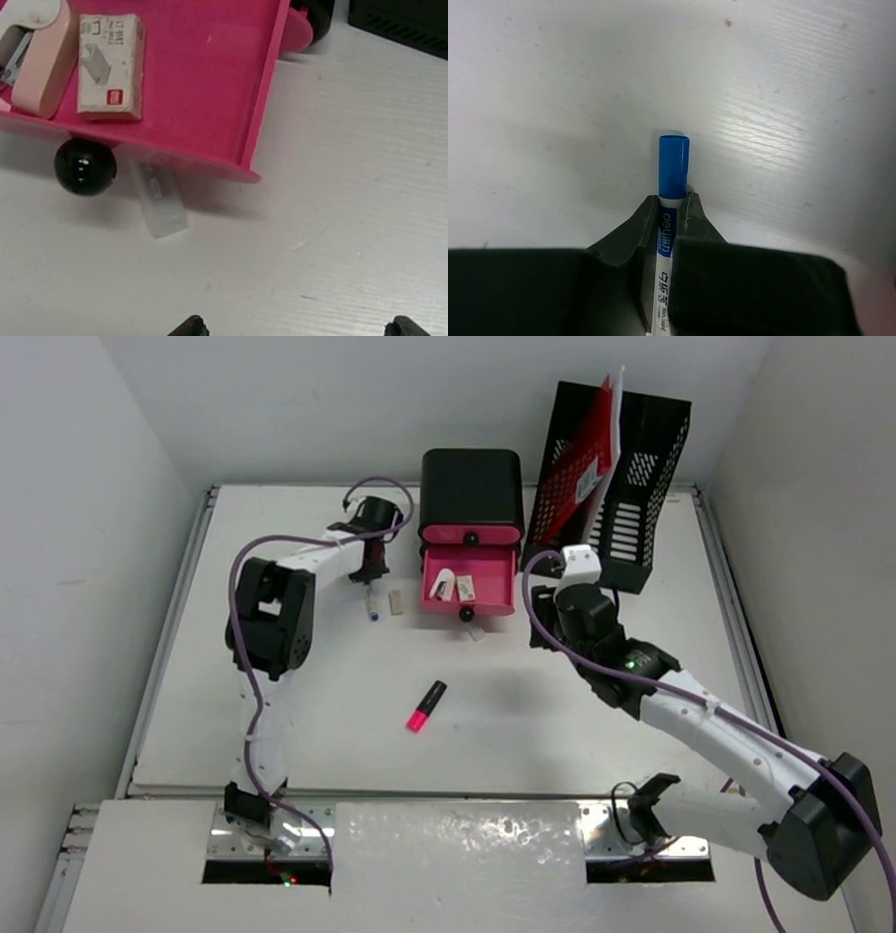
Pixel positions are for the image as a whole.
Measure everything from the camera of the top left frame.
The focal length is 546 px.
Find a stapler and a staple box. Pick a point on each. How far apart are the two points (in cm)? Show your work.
Stapler: at (25, 29), depth ≈ 27.7 cm
Staple box: at (112, 47), depth ≈ 28.0 cm
Difference in the image plane ≈ 4.5 cm
Depth difference = 28.0 - 27.7 = 0.3 cm
Straight-line distance = √(difference in the image plane² + depth difference²) = √(4.5² + 0.3²) = 4.5 cm
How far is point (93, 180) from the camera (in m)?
0.267
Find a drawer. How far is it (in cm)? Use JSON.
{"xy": [253, 60], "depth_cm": 28.9}
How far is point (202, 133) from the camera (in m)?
0.287
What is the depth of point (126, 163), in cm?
35.2
